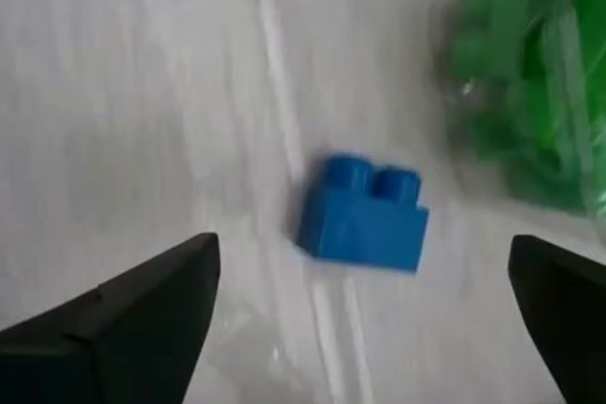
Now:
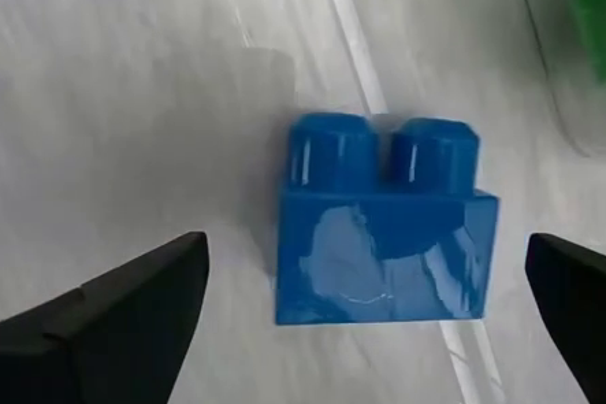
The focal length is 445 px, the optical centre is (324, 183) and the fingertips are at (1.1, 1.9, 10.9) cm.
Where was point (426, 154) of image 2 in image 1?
[397, 183]
